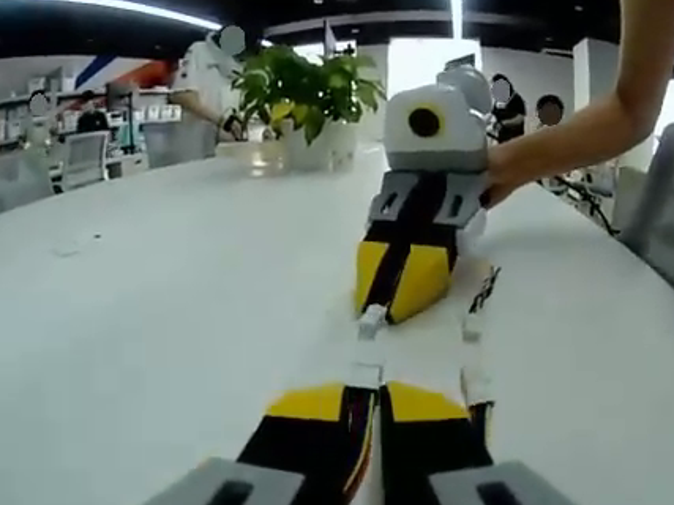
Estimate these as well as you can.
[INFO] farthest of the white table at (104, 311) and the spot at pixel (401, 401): the white table at (104, 311)
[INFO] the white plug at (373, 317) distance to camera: 6.8 inches
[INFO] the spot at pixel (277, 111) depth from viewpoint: 26.2 inches
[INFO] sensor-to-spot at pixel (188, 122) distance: 54.5 inches
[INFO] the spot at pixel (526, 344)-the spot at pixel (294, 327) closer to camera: the spot at pixel (526, 344)
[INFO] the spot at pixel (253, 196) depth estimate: 20.3 inches
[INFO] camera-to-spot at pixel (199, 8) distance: 149.4 inches
